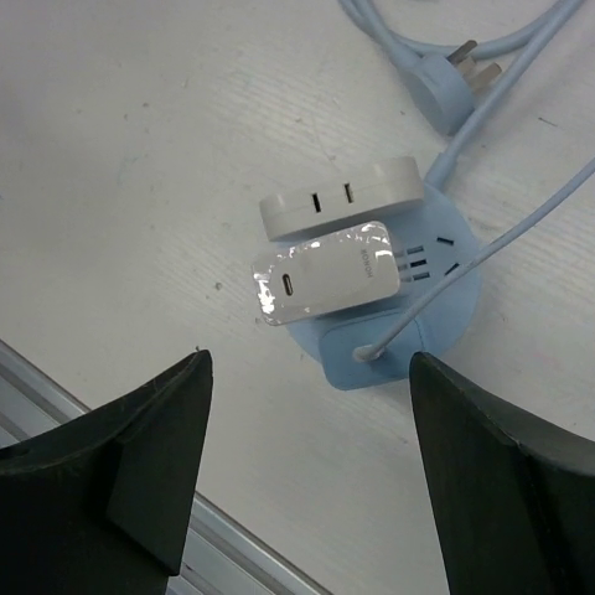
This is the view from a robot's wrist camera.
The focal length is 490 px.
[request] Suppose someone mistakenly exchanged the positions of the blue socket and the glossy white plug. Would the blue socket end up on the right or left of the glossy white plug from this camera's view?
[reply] left
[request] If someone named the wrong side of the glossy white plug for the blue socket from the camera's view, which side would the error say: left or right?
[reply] left
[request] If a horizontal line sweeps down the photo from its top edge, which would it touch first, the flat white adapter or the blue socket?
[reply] the flat white adapter
